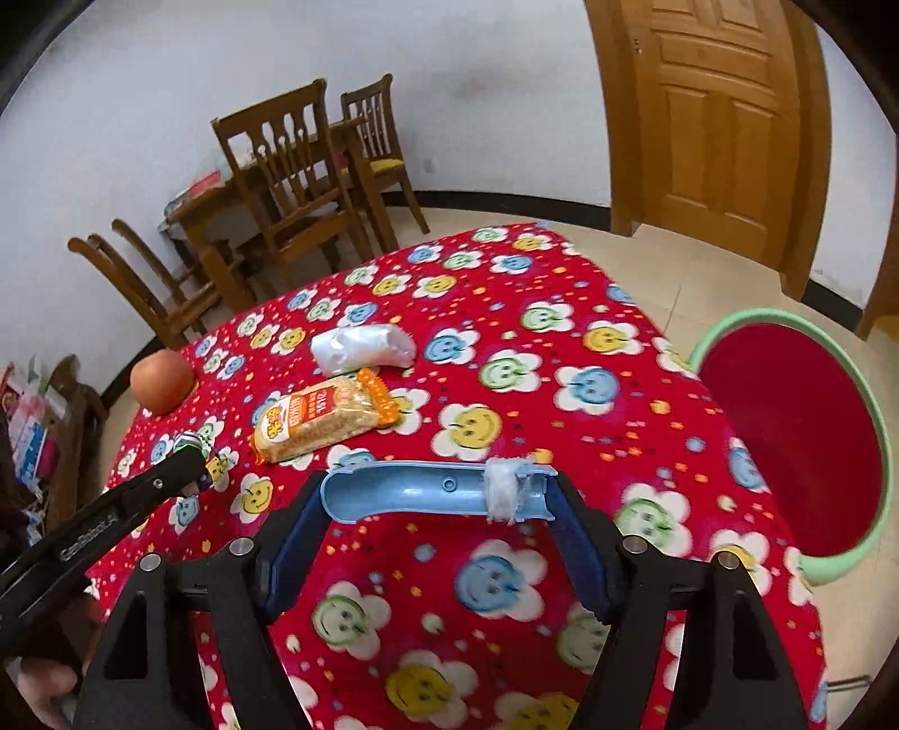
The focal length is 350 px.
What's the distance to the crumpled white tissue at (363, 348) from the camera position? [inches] Approx. 8.7 in.
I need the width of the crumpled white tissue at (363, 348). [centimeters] Approx. 2.8 cm.
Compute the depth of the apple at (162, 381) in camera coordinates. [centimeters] Approx. 27.1 cm.
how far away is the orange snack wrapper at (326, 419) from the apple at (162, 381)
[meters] Approx. 0.234 m.
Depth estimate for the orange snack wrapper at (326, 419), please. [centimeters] Approx. 19.4 cm.
